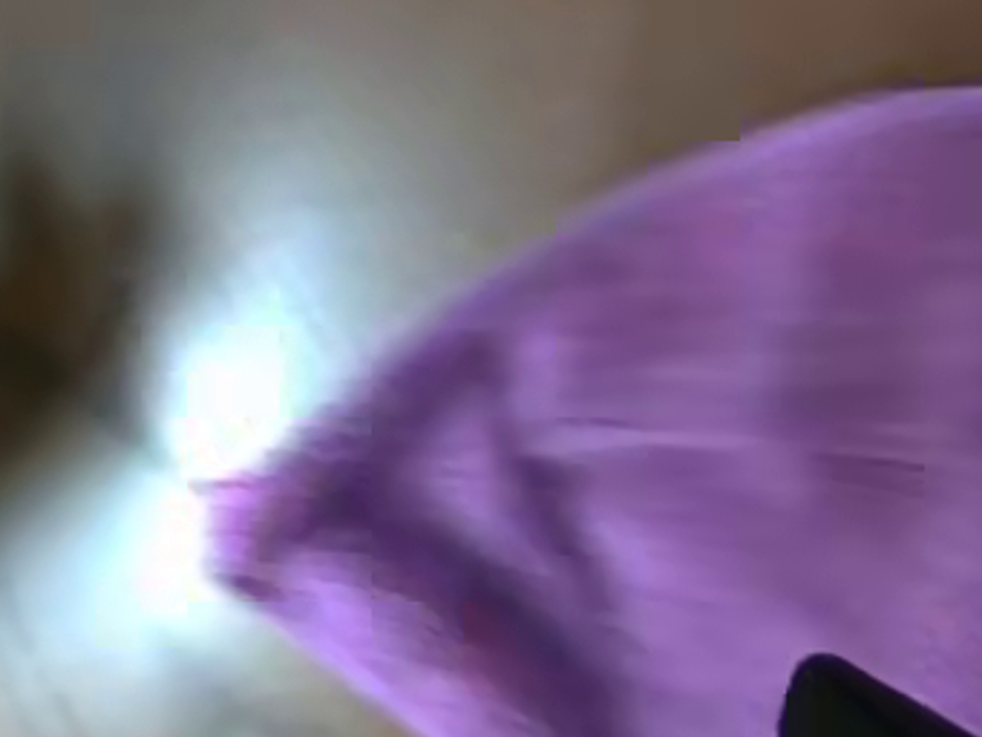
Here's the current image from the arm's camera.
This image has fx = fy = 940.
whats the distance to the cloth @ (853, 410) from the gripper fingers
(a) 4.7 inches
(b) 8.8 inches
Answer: a
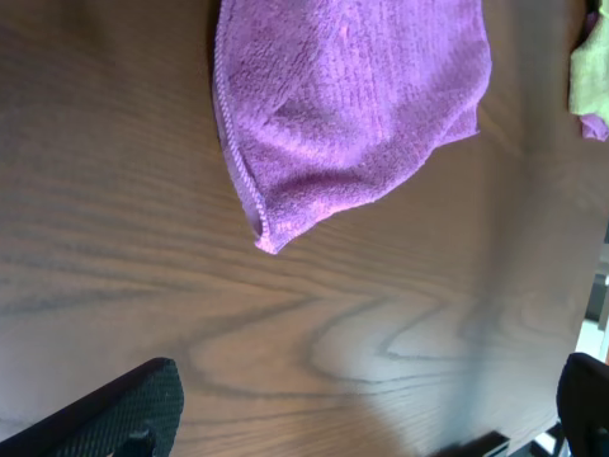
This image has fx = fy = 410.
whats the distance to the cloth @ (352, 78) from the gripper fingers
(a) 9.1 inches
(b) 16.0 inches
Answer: a
